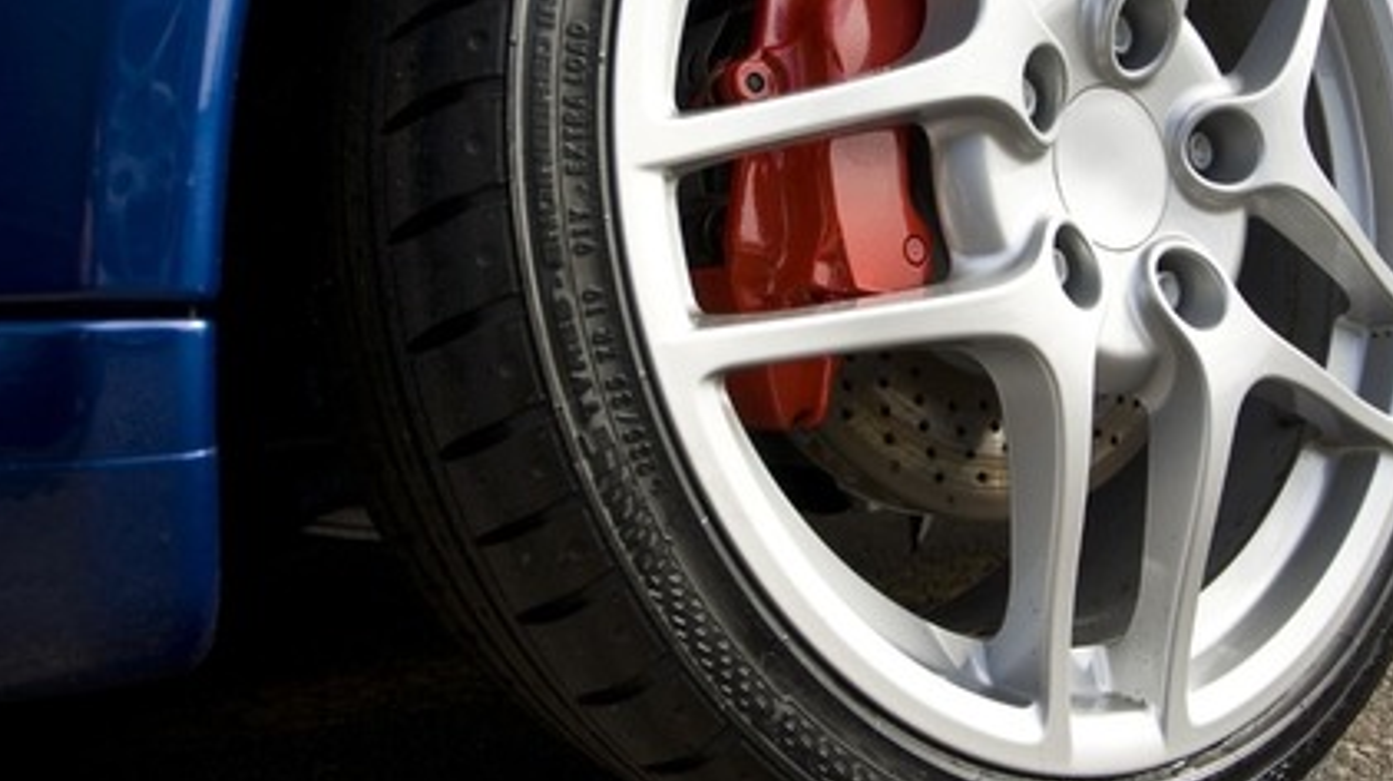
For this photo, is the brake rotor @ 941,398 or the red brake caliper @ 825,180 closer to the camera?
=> Closer: the red brake caliper
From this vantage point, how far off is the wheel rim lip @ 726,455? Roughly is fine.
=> 66 centimeters.
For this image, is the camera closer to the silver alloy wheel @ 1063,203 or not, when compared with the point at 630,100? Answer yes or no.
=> no
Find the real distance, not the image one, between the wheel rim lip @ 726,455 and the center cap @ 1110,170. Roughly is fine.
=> 24 centimeters or so.
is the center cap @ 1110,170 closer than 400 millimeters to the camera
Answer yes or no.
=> no
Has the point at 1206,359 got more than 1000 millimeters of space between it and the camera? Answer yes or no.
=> no
